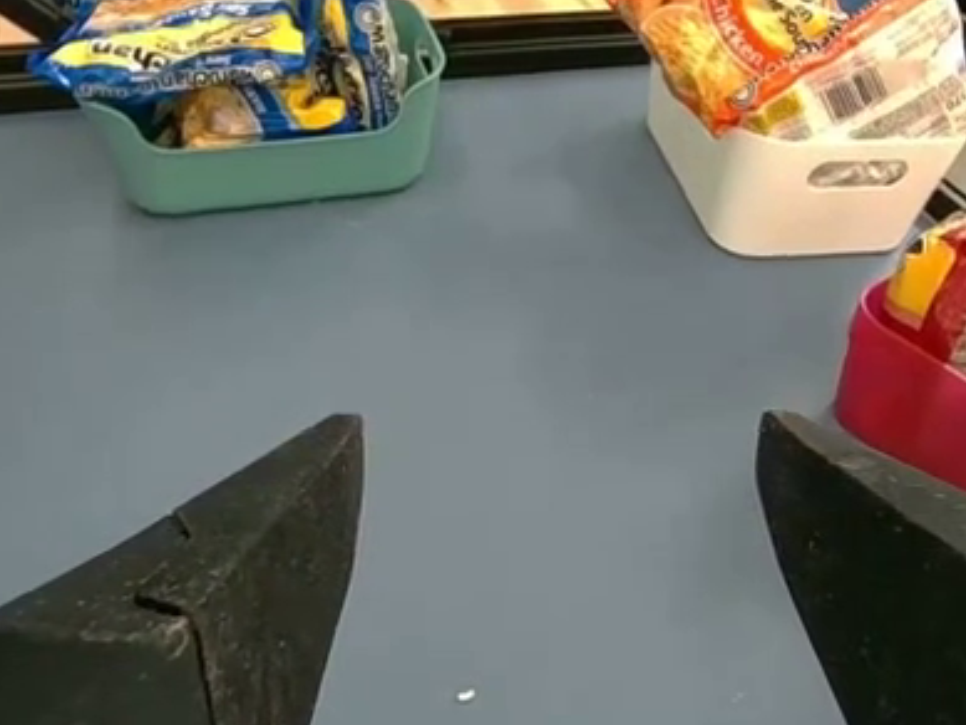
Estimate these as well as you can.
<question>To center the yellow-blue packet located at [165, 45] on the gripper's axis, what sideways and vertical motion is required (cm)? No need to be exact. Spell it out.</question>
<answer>Nineteen centimetres left, four centimetres up</answer>
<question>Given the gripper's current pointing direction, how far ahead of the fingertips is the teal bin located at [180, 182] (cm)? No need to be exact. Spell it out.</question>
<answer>Thirty-five centimetres</answer>
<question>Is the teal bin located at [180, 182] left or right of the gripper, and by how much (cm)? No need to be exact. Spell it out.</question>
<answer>Nineteen centimetres left</answer>
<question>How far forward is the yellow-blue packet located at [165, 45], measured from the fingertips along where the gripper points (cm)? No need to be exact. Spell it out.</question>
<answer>Thirty-five centimetres</answer>
